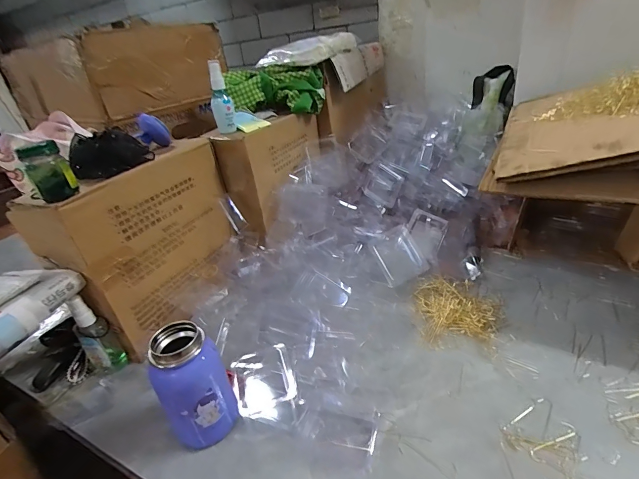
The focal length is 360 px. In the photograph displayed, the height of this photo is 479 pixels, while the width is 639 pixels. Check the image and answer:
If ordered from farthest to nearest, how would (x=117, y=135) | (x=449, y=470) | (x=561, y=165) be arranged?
(x=117, y=135)
(x=561, y=165)
(x=449, y=470)

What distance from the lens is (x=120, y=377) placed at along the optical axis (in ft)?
1.75

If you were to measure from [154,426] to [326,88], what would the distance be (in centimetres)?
72.1

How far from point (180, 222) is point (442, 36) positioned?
835 millimetres

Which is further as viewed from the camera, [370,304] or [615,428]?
[370,304]

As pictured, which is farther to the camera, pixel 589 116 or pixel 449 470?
pixel 589 116

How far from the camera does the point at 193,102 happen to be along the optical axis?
2.799 feet

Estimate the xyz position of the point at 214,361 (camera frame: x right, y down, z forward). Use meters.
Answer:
(-0.117, 0.137, 0.401)

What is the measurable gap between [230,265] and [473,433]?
0.49 metres

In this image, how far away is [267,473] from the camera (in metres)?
0.39

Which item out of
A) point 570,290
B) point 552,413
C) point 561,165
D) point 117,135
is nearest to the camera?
point 552,413

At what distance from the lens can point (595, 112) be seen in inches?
21.87

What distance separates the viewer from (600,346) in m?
0.48

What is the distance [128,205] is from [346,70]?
0.58 metres

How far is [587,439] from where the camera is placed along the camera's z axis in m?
0.37

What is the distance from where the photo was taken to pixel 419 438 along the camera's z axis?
0.40 metres

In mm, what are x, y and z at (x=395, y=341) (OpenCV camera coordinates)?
(113, 150, 526)

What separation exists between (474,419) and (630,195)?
1.122ft

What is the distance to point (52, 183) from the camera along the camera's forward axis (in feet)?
1.48

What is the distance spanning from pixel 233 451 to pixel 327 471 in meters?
0.11

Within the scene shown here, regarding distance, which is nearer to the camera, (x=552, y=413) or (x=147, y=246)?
(x=552, y=413)

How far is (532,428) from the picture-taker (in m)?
0.39

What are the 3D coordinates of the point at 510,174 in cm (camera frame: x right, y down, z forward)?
(26.8, -9.1, 49.9)
